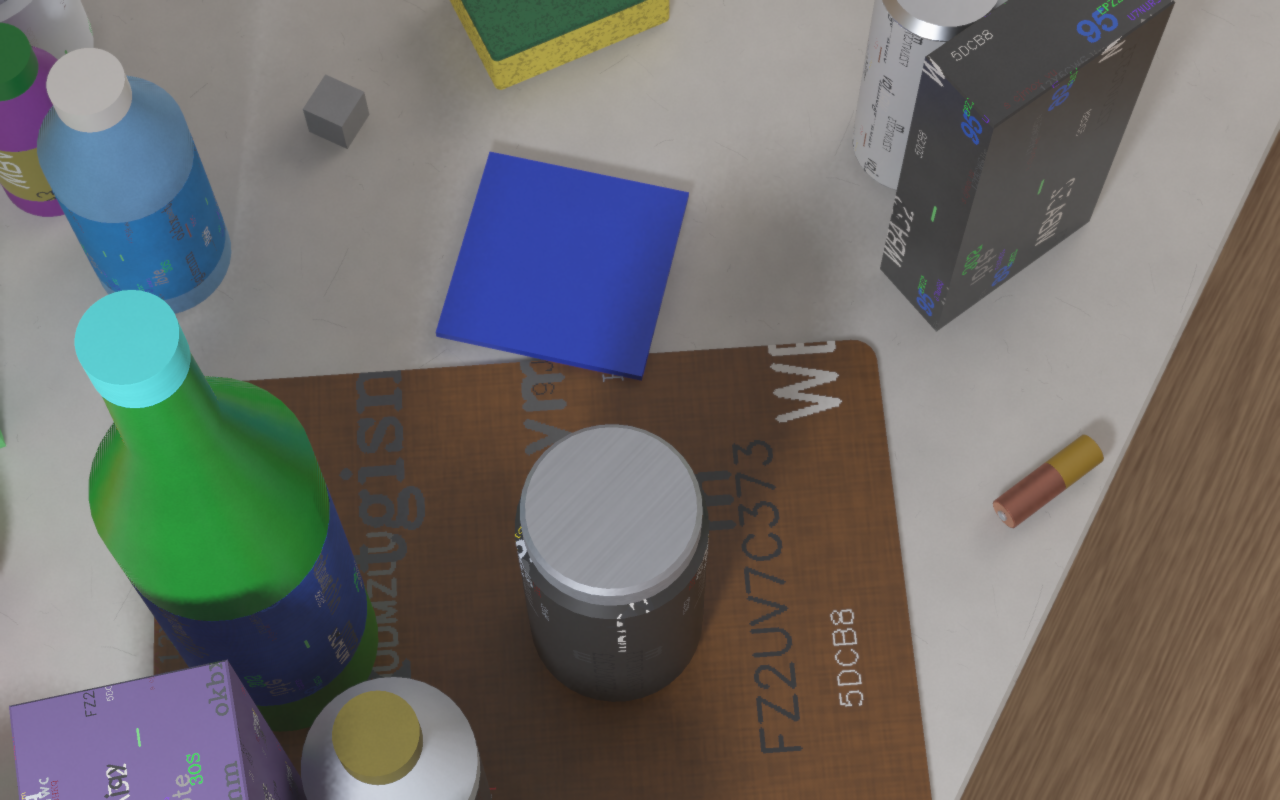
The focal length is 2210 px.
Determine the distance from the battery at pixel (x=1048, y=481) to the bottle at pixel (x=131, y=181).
39.4 centimetres.
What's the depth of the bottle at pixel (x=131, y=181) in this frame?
87.5 centimetres.
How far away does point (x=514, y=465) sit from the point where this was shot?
94.2 centimetres.
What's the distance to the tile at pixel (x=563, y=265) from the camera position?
97.3 centimetres.
